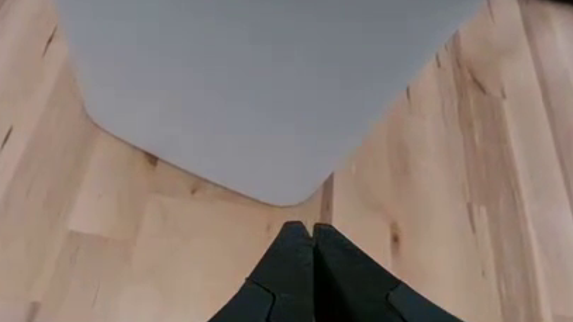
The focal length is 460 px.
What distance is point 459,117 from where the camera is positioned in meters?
0.426

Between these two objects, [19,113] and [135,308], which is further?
[19,113]

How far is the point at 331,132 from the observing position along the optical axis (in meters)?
0.247

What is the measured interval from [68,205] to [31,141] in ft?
0.182

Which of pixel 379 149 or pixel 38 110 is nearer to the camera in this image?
pixel 38 110

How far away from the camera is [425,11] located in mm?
167

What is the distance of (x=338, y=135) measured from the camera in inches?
9.76

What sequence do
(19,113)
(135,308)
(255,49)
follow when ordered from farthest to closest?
(19,113) > (135,308) > (255,49)

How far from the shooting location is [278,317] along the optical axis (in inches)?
2.45

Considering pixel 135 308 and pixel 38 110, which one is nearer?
pixel 135 308

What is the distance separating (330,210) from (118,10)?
7.83 inches

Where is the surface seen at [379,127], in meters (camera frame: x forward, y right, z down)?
(0.394, 0.079, -0.029)

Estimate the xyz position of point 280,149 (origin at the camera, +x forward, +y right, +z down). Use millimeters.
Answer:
(272, -3, -7)

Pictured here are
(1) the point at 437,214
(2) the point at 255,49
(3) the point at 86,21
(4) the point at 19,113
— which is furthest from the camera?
(1) the point at 437,214

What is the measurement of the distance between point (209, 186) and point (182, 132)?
0.052m

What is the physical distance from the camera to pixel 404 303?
0.068 meters

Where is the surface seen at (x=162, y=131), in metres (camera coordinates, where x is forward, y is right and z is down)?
(0.293, -0.080, -0.019)

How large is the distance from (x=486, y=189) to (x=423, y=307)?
14.13 inches

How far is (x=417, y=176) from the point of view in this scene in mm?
378

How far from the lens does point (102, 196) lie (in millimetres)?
298

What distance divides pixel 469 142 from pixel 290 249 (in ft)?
1.198

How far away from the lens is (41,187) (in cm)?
29.0

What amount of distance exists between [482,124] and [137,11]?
0.334 m
